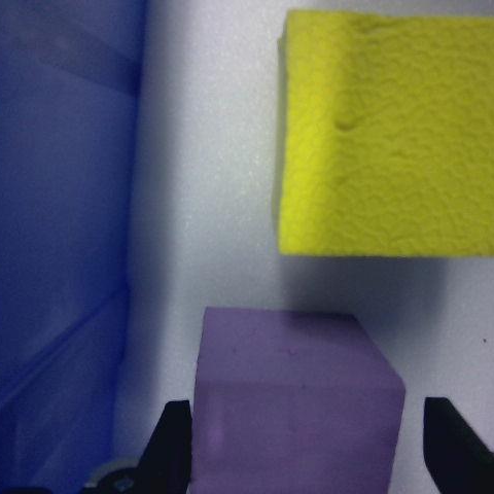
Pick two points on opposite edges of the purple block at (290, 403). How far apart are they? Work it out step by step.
True size ≈ 5.8 cm
Opposite edges: (192, 400), (402, 407)
Size in pixels = √((402 - 192)² + (407 - 400)²) = 210 px
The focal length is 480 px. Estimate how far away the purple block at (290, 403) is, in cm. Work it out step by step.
Depth = focal length × true size / size in pixels = 480 × 5.8 / 210 = 13.3 cm
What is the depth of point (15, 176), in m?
0.105
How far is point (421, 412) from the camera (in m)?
0.199
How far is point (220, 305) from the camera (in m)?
0.189
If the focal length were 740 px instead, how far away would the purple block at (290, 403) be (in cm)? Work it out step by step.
Depth = focal length × true size / size in pixels = 740 × 5.8 / 210 = 20.4 cm
